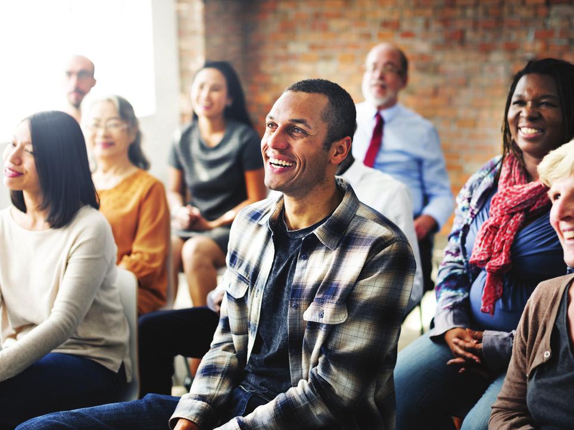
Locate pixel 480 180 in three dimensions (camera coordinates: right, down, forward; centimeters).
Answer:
(62, -11, 215)

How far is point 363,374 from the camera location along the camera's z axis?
1.47 meters

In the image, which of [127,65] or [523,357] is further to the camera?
[127,65]

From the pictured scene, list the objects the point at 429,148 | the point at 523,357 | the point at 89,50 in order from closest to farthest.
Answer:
the point at 523,357 → the point at 429,148 → the point at 89,50

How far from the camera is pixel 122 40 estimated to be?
470cm

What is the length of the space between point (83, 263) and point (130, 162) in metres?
1.04

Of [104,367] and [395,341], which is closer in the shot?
[395,341]

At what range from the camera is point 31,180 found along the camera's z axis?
1.98m

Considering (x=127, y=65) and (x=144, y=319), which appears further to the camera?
(x=127, y=65)

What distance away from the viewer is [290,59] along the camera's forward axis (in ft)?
18.4

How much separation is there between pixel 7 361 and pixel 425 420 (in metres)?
1.16

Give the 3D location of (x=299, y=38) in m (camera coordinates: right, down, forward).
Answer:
(0.10, -1.47, 5.57)

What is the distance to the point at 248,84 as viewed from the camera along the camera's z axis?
18.8ft

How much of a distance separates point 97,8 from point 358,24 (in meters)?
2.08

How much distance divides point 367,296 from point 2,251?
1.16m

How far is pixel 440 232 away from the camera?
5.56 m

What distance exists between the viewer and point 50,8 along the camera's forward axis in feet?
13.0

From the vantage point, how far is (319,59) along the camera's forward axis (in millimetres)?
5543

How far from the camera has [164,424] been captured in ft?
5.32

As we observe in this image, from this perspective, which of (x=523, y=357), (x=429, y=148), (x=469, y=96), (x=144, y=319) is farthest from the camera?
(x=469, y=96)

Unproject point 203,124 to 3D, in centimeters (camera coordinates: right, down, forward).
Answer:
(-44, -47, 349)

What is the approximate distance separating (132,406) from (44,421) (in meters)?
0.20

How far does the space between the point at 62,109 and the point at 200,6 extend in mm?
1987
